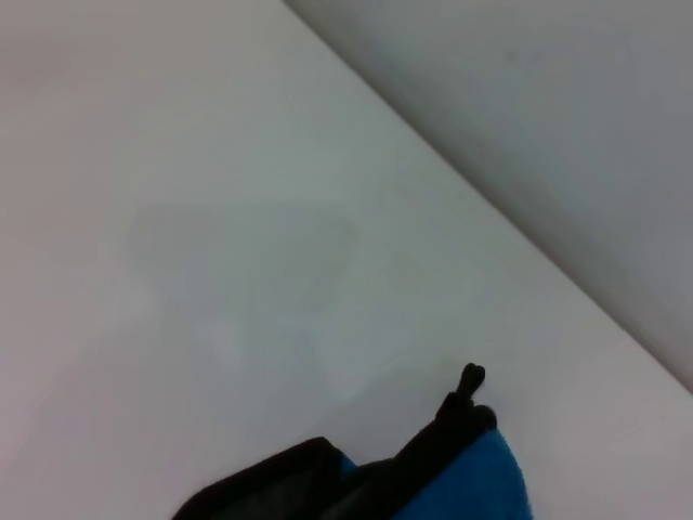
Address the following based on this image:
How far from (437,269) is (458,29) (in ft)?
0.37

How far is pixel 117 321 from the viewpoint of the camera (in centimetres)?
28.1

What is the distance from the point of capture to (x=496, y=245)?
0.32 metres

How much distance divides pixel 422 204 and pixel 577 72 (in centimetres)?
9.6

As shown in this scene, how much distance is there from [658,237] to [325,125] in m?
0.17

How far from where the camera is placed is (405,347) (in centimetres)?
29.1

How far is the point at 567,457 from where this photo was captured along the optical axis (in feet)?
0.90

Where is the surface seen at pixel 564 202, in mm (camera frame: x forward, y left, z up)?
(319, -102, 29)

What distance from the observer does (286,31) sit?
1.232 ft

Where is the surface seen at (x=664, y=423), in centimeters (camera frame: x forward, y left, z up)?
(29.0, -13.6, -7.1)

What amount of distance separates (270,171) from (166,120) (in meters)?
0.06

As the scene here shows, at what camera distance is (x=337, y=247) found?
0.31m

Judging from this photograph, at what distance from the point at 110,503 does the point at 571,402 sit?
7.55 inches

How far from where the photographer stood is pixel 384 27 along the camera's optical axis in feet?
1.14

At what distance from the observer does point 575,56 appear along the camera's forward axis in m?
0.27

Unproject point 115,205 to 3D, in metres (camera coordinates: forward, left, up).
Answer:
(0.308, 0.111, 0.026)

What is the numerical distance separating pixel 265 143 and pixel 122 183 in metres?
0.07

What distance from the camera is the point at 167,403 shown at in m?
0.27
